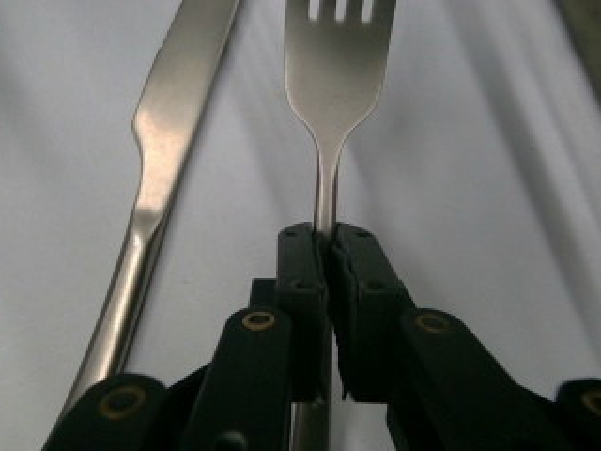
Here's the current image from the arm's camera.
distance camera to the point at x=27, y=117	12.8 centimeters
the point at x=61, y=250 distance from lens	12.9 centimeters
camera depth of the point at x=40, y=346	12.9 centimeters
